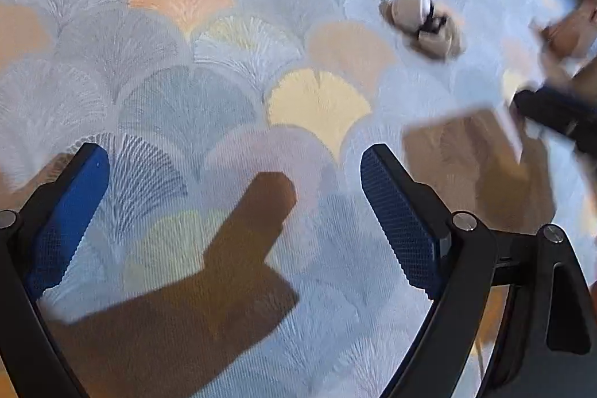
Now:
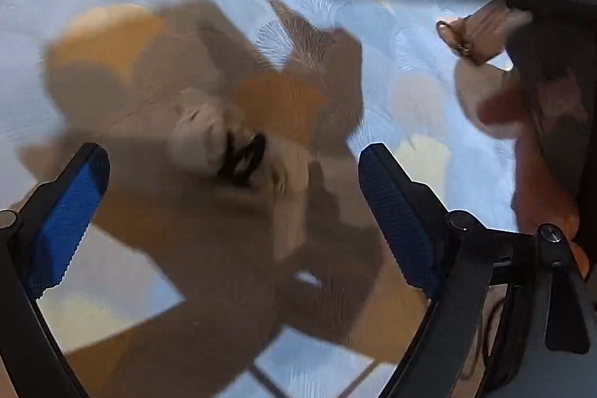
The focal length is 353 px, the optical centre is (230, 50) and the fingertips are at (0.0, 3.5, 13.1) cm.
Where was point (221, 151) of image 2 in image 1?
[426, 11]
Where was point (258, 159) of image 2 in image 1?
[443, 23]
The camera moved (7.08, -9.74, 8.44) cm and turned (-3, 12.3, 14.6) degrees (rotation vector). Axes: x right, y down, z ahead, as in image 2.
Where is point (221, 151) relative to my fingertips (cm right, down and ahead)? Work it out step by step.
Match in image 1: (426, 11)
Lens distortion: too large to triangulate
Depth by eye ~ 12.8 cm
Right of the camera = (x - centre x) * depth / focal length = (221 - 230) * 12.8 / 353 = -0.3 cm
Down from the camera = (y - centre y) * depth / focal length = (151 - 50) * 12.8 / 353 = 3.7 cm
Offset = (right, down, depth) - fingertips = (-0.3, 3.7, 12.8) - (0.0, 3.5, 13.1) = (-0.3, 0.2, -0.3) cm
Would closing now pinch that exact spot? yes
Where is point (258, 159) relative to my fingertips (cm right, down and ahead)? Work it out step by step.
Match in image 1: (443, 23)
Lens distortion: too large to triangulate
Depth by eye ~ 12.9 cm
Right of the camera ~ 1.0 cm
Down from the camera ~ 4.2 cm
Offset = (right, down, depth) - fingertips = (1.0, 4.2, 12.9) - (0.0, 3.5, 13.1) = (1.0, 0.7, -0.2) cm
Would closing now pinch that exact spot? yes
